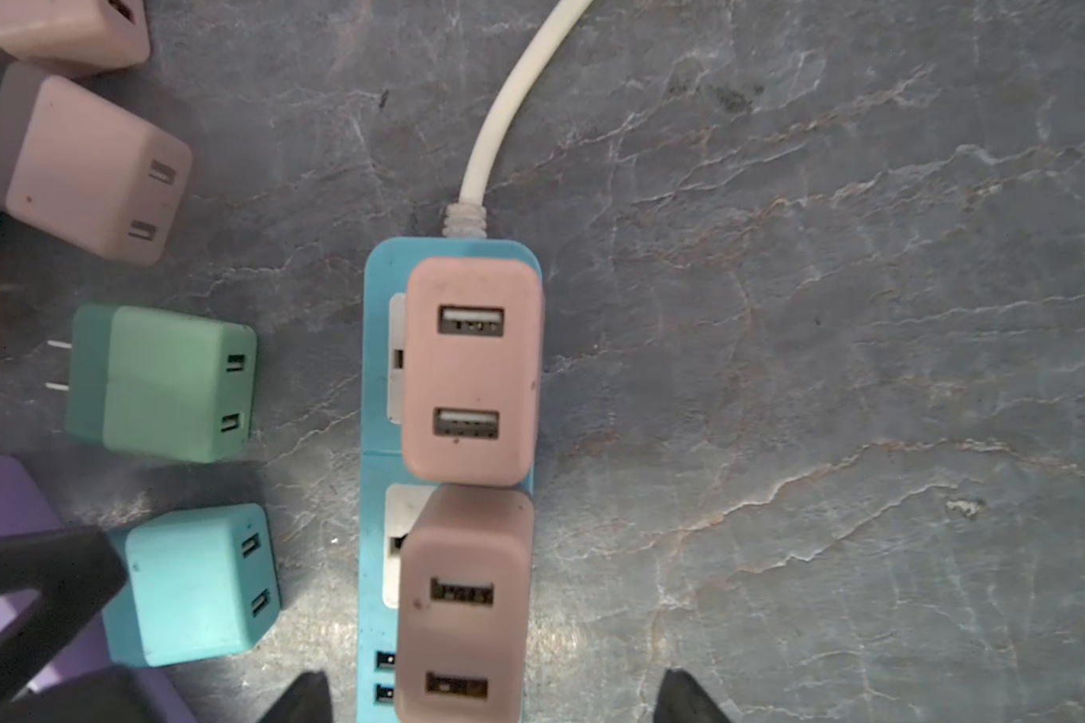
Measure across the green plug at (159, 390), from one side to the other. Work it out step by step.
Physical size ≈ 4.0 cm
Edges: (152, 455), (168, 311)
Apparent size = √((168 − 152)² + (455 − 311)²) = 145 px
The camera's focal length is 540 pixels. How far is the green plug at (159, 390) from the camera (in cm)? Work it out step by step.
Depth = focal length × physical size ÷ apparent size = 540 × 4.0 ÷ 145 = 14.9 cm
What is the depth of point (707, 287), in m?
0.168
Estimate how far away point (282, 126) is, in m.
0.175
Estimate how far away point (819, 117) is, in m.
0.162
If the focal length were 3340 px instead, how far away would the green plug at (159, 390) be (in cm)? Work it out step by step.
Depth = focal length × physical size ÷ apparent size = 3340 × 4.0 ÷ 145 = 92.1 cm
